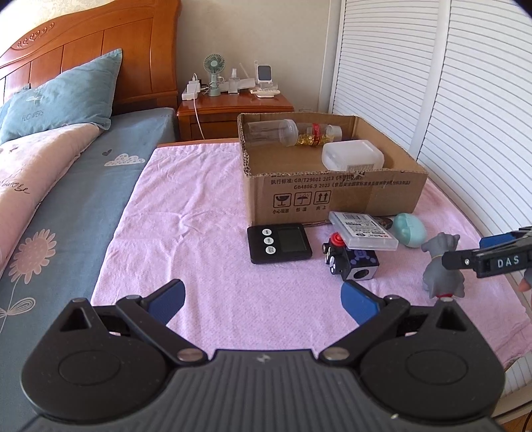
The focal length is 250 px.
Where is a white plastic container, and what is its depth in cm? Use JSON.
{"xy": [357, 155], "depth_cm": 34.8}
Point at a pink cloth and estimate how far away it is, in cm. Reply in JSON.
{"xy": [183, 222], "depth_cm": 31.0}
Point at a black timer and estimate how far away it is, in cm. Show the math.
Location: (285, 242)
Opposite edges: (249, 245), (307, 239)
Size in pixels = sqrt((307 - 249)**2 + (245 - 239)**2) = 58 px
Physical size ~ 6.8 cm
Depth = focal length * physical size / size in pixels = 250 * 6.8 / 58 = 29.3 cm
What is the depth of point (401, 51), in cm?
62.3
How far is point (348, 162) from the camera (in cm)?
34.1
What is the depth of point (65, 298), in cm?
28.7
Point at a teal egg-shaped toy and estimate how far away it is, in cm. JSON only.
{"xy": [409, 230], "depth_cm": 28.5}
